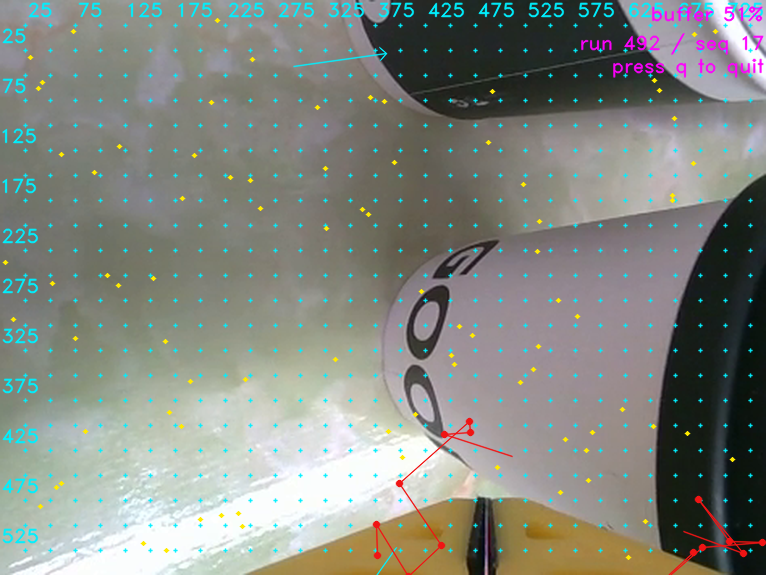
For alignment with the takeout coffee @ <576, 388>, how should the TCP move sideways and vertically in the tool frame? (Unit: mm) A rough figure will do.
Right: 15 millimetres, up: 7 millimetres.
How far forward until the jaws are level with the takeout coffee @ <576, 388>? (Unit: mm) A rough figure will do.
~15 millimetres.
